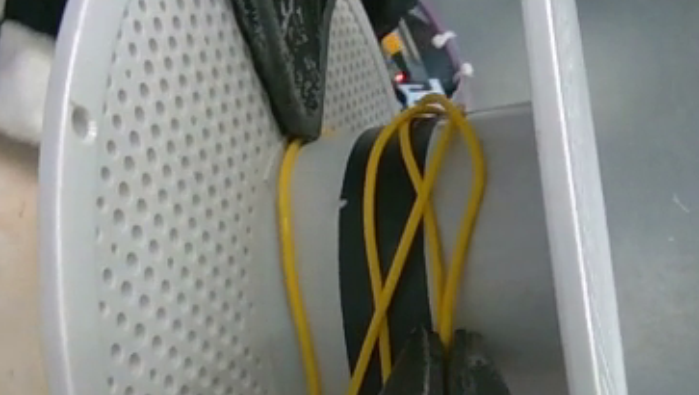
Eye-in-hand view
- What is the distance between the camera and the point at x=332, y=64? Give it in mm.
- approx. 210 millimeters
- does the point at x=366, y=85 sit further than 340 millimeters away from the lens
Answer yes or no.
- no
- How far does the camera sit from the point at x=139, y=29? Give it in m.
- approx. 0.145 meters
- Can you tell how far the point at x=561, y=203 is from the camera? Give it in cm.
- approx. 9.8 centimeters
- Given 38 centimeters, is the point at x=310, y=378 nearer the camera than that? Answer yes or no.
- yes
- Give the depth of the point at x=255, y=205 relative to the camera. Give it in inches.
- approx. 6.6 inches
